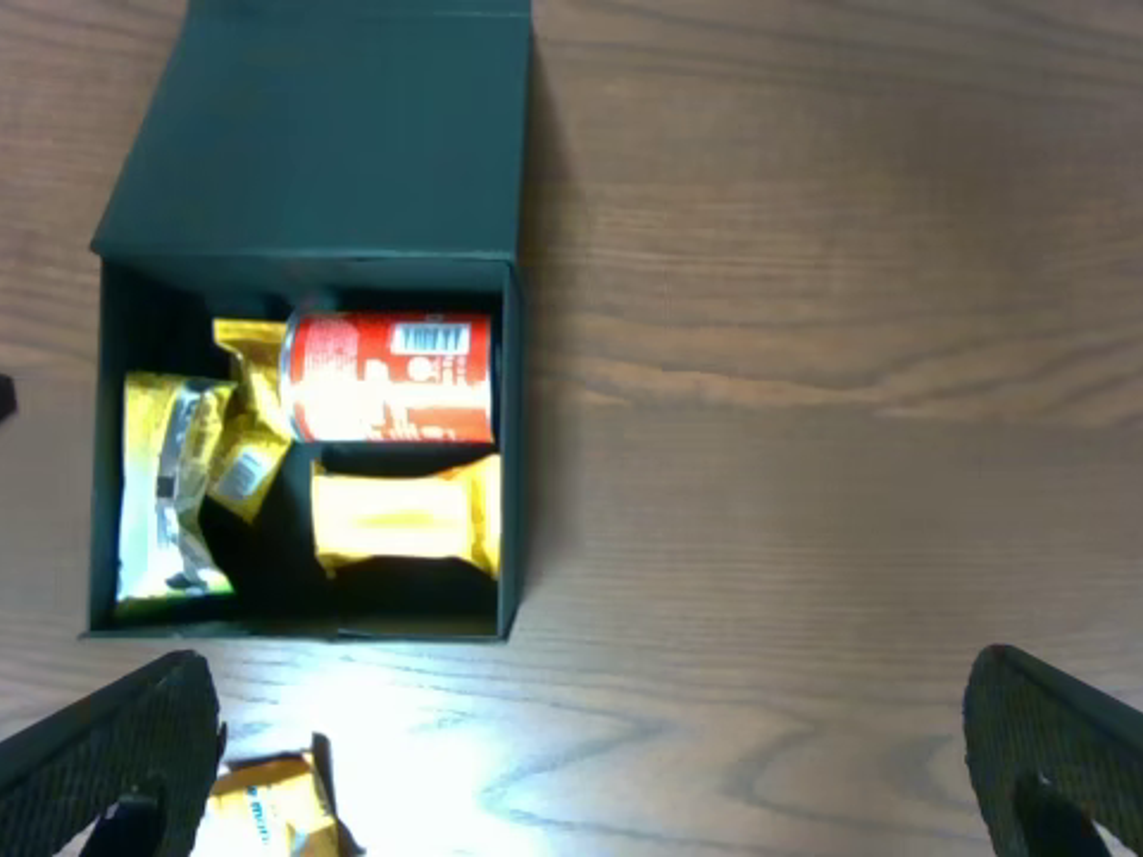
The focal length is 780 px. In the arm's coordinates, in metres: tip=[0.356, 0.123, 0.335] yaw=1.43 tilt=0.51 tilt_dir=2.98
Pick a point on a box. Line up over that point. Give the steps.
Box: pixel (317, 182)
Going straight down, the gripper lands at: (574, 536)
Offset right in the image ≈ -0.128 m
Offset up in the image ≈ 0.179 m
Image right, in the arm's axes = (cos(yaw), sin(yaw)) = (cos(1.43), sin(1.43)) = (0.140, 0.990)
Image up, in the arm's axes = (-sin(yaw), cos(yaw)) = (-0.990, 0.140)
Move = offset right × image right + offset up × image up = -0.128 × (0.140, 0.990) + 0.179 × (-0.990, 0.140) = (-0.195, -0.102) m
New position = tip + move = (0.356, 0.123) + (-0.195, -0.102) = (0.161, 0.021) m
Length of the move = √((-0.195)² + (-0.102)²) = 0.220 m
Already lined up (within 0.02 m)? 0.220 ≥ 0.02, so no
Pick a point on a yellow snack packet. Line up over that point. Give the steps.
Yellow snack packet: pixel (382, 515)
Going straight down, the gripper lands at: (574, 536)
Offset right in the image ≈ -0.100 m
Offset up in the image ≈ 0.013 m
Image right, in the arm's axes = (cos(yaw), sin(yaw)) = (cos(1.43), sin(1.43)) = (0.140, 0.990)
Image up, in the arm's axes = (-sin(yaw), cos(yaw)) = (-0.990, 0.140)
Move = offset right × image right + offset up × image up = -0.100 × (0.140, 0.990) + 0.013 × (-0.990, 0.140) = (-0.027, -0.097) m
New position = tip + move = (0.356, 0.123) + (-0.027, -0.097) = (0.329, 0.026) m
Length of the move = √((-0.027)² + (-0.097)²) = 0.101 m
Already lined up (within 0.02 m)? 0.101 ≥ 0.02, so no
